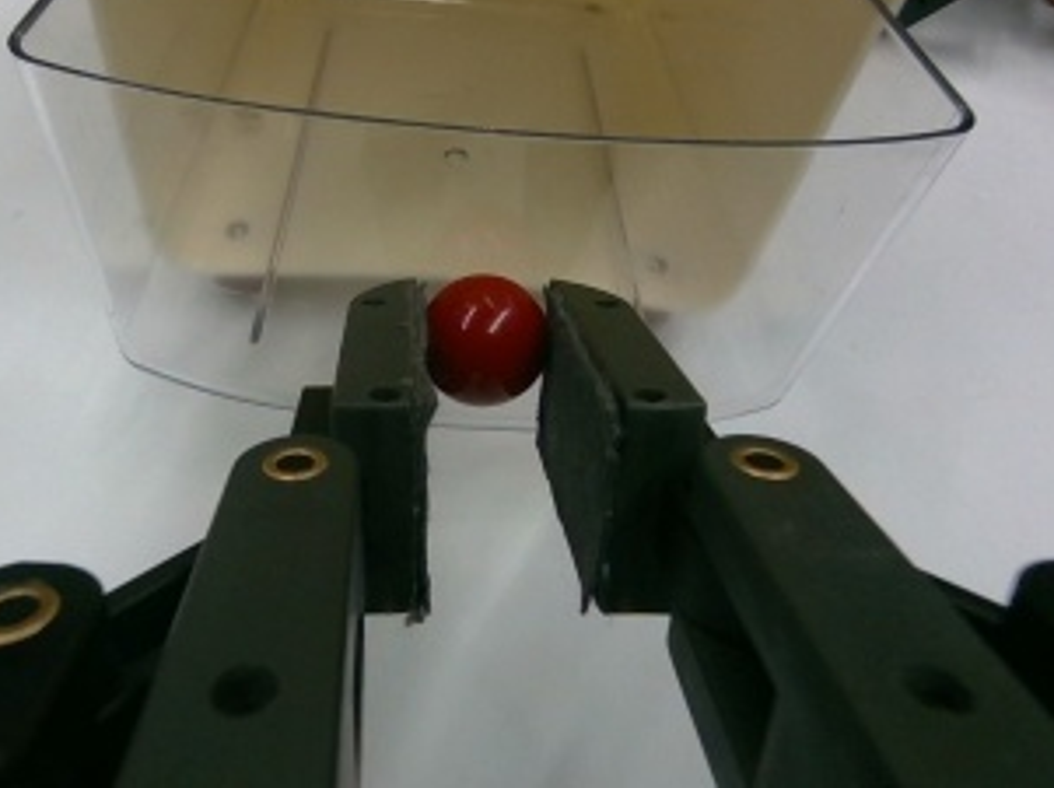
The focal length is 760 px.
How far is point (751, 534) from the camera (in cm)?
6.5
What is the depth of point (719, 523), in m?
0.070
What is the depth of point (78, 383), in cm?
16.3
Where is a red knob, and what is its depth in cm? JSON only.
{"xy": [484, 337], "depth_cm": 10.5}
